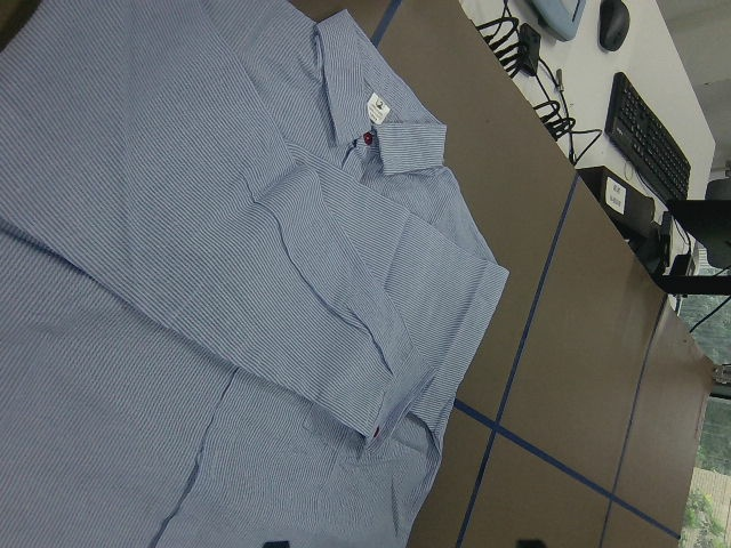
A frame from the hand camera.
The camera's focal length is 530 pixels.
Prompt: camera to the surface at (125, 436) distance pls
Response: 376 mm

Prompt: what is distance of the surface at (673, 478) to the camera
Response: 1129 mm

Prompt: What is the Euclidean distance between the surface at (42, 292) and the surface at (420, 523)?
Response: 456 mm

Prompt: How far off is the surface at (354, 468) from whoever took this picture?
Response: 522 mm

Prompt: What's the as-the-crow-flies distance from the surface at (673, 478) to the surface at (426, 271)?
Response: 916 mm

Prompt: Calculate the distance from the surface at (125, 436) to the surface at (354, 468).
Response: 229 mm

